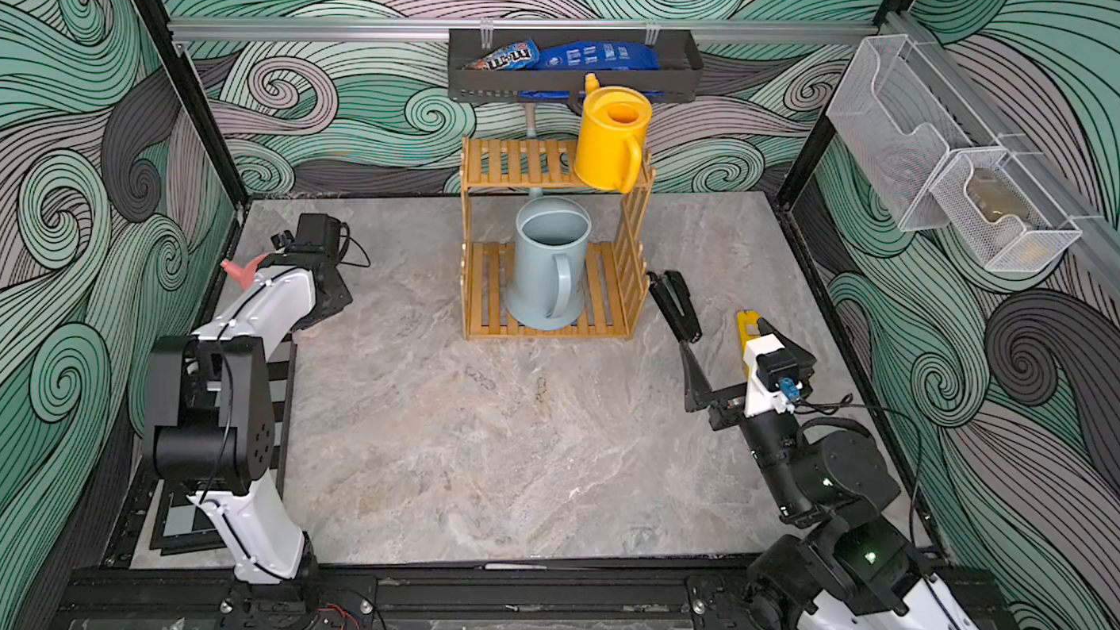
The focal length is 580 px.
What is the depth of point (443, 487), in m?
0.851
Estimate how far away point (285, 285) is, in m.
0.642
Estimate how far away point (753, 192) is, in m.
1.252
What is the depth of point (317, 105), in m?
1.114
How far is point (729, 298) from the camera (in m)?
1.071
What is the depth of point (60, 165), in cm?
76.1
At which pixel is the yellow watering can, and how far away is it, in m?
(607, 156), 0.792 m
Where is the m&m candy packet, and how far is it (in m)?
(523, 56), 0.931 m
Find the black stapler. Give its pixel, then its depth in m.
(672, 294), 1.054 m
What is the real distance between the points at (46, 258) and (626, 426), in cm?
84.3
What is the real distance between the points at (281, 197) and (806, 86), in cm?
108.1
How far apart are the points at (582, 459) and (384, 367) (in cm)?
35.4
